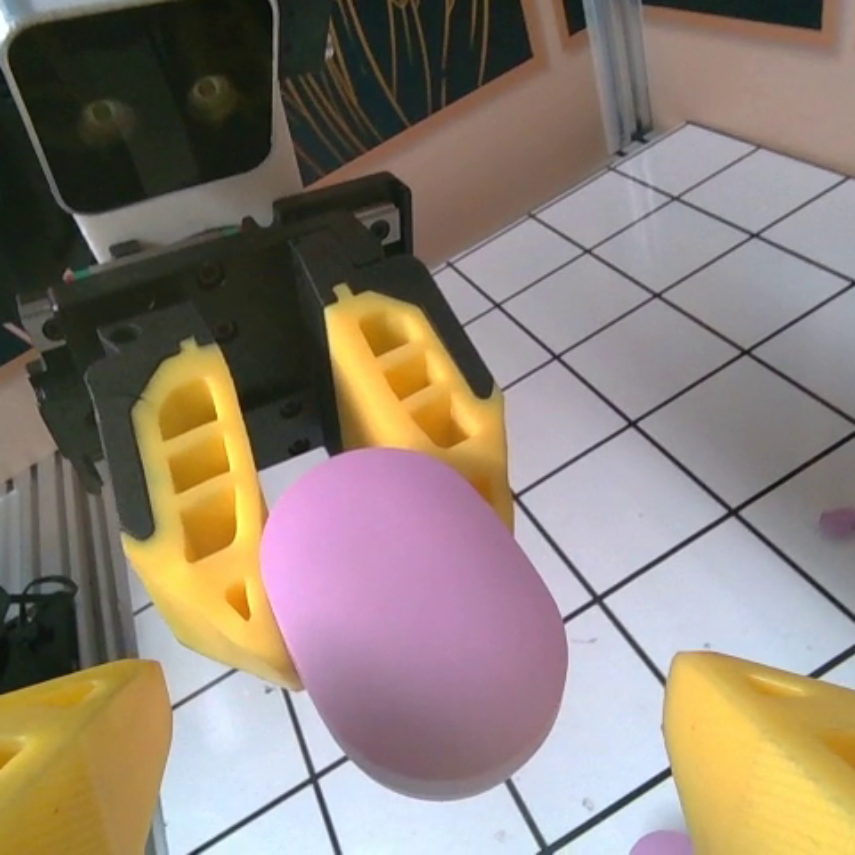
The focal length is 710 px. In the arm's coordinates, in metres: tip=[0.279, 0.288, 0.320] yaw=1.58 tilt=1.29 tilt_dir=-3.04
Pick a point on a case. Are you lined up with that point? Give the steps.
Case: pixel (410, 633)
Where the gripper would land, going straight down: (433, 719)
Gap right in the picture ≈ -0.002 m
Gap up in the picture ≈ 0.011 m
Picture right, in the arm's axes = (cos(yaw), sin(yaw)) = (cos(1.58), sin(1.58)) = (-0.009, 1.000)
Picture up, in the arm's axes = (-sin(yaw), cos(yaw)) = (-1.000, -0.009)
Move = gap right * picture right + gap up * picture up = -0.002 * (-0.009, 1.000) + 0.011 * (-1.000, -0.009) = (-0.011, -0.002) m
New position = tip + move = (0.279, 0.288) + (-0.011, -0.002) = (0.268, 0.286) m
Distance to move = sqrt((-0.011)^2 + (-0.002)^2) = 0.011 m
Lined up (within 0.02 m)? 0.011 < 0.02, so yes
